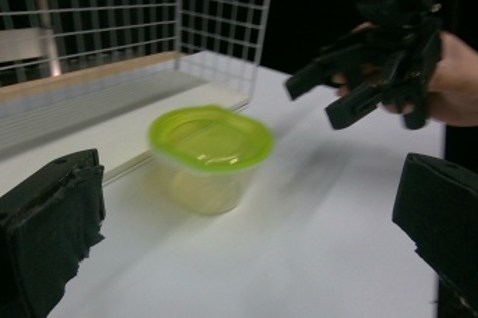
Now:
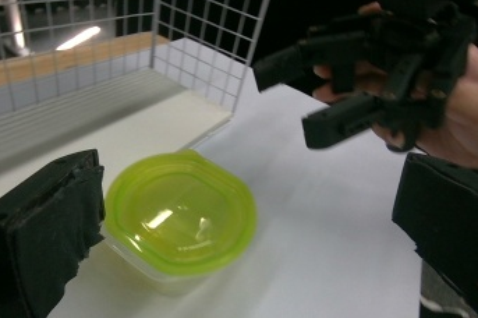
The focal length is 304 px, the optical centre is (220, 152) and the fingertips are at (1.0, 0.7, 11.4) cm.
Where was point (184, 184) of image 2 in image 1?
[210, 127]
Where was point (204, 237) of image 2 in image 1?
[229, 153]
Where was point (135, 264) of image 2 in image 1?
[177, 164]
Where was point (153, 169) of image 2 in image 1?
[185, 117]
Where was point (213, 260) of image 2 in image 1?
[239, 163]
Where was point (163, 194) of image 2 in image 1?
[193, 132]
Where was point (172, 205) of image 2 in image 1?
[201, 138]
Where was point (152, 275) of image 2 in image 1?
[191, 171]
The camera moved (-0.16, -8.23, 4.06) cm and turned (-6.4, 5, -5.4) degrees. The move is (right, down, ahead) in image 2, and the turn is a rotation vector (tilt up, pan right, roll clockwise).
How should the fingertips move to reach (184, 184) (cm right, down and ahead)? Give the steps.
Same point in image 1: (210, 127)
Lens distortion: small
Without the rotation = (210, 127) rotated by (6.4, -5, 5.4) degrees = (187, 90)
Disparity in y = 90 - 184 = -94 px
Pixels from centre = 90 - 152 = -62 px
Depth = (focal length * move down - pixels from centre * move ahead) / disparity = (304 * (-8.23) - (-62) * 4.06) / (-94) = (-2501.92 - (-251.72)) / (-94) = -2250.2 / (-94) = 23.9 cm
Right of the camera = (x - centre x) * depth / focal length = (184 - 220) * 23.9 / 304 = -2.8 cm
Down from the camera = (y - centre y) * depth / focal length = (184 - 152) * 23.9 / 304 = 2.5 cm
From the fingertips = (right, down, depth) - fingertips = (-2.8, 2.5, 23.9) - (1.0, 0.7, 11.4) = (-3.8, 1.8, 12.5) cm
Is that point where the fingertips would close? no
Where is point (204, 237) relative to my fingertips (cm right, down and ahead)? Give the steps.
Same point in image 1: (229, 153)
Lens distortion: small
Without the rotation = (229, 153) rotated by (6.4, -5, 5.4) degrees = (204, 119)
Disparity in y = 119 - 237 = -118 px
Pixels from centre = 119 - 152 = -33 px
Depth = (focal length * move down - pixels from centre * move ahead) / disparity = (304 * (-8.23) - (-33) * 4.06) / (-118) = (-2501.92 - (-133.98)) / (-118) = -2367.94 / (-118) = 20.1 cm
Right of the camera = (x - centre x) * depth / focal length = (204 - 220) * 20.1 / 304 = -1.1 cm
Down from the camera = (y - centre y) * depth / focal length = (237 - 152) * 20.1 / 304 = 5.6 cm
From the fingertips = (right, down, depth) - fingertips = (-1.1, 5.6, 20.1) - (1.0, 0.7, 11.4) = (-2.1, 4.9, 8.7) cm
Is that point where the fingertips would close? no
